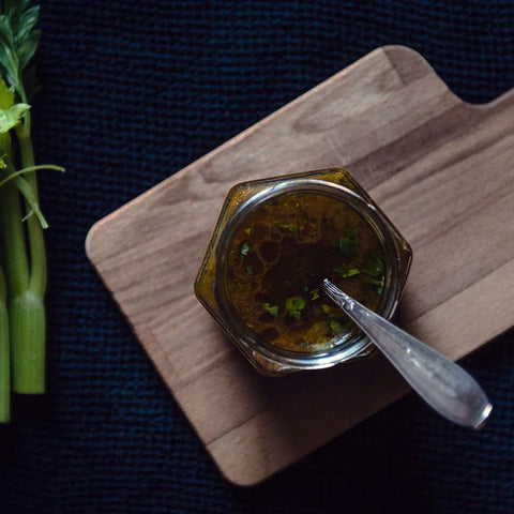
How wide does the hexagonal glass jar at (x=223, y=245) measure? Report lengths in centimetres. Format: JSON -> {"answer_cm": 8.2}
